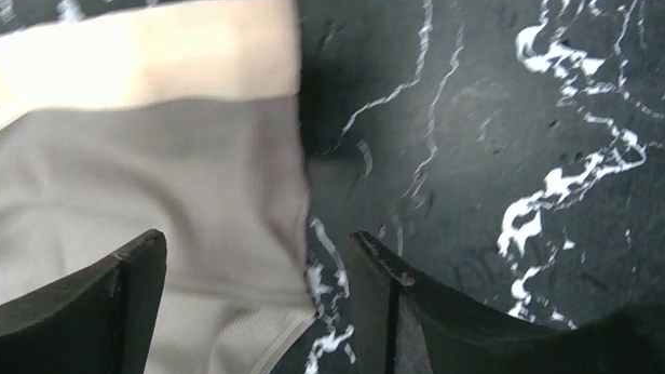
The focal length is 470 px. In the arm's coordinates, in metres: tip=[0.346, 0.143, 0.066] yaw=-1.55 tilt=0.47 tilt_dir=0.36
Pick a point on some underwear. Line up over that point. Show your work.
Underwear: at (91, 170)
Going straight down, the gripper lands at: (276, 180)
Error right in the image ≈ -0.079 m
Error up in the image ≈ 0.001 m
Image right, in the arm's axes = (cos(yaw), sin(yaw)) = (cos(-1.55), sin(-1.55)) = (0.021, -1.000)
Image up, in the arm's axes = (-sin(yaw), cos(yaw)) = (1.000, 0.021)
Move = error right × image right + error up × image up = -0.079 × (0.021, -1.000) + 0.001 × (1.000, 0.021) = (-0.001, 0.079) m
Goal = tip + move = (0.346, 0.143) + (-0.001, 0.079) = (0.345, 0.222) m
Distance to move = √((-0.001)² + 0.079²) = 0.079 m
Already lined up (within 0.02 m)? 0.079 ≥ 0.02, so no
